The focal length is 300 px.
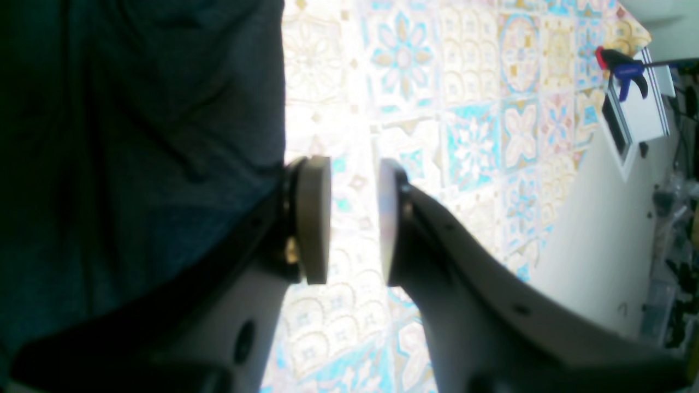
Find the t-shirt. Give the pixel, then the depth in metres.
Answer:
[136, 136], 0.156 metres

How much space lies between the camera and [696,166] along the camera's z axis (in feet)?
3.023

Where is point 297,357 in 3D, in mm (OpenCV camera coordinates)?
(-38, 119, 221)

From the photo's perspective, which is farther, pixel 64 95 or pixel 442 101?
pixel 442 101

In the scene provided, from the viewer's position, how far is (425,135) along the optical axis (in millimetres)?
272

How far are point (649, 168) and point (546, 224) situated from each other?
1.607ft

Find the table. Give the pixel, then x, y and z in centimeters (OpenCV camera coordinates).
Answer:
(463, 136), at (11.6, -6.1, 30.2)

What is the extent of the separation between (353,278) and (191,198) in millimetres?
133

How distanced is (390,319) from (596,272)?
48.8 centimetres

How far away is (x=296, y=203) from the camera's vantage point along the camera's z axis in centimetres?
9.0

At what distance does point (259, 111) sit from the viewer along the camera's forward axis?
18.8cm

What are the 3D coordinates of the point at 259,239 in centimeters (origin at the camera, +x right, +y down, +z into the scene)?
(-2.3, 1.1, 7.7)

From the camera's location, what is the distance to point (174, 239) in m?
0.170

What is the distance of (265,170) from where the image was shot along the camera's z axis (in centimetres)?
19.2

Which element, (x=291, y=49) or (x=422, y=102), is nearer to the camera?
(x=291, y=49)

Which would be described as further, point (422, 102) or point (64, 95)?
point (422, 102)

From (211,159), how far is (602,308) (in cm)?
72.8

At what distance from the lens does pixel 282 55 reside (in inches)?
7.66

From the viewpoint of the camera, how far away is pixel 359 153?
0.771 feet
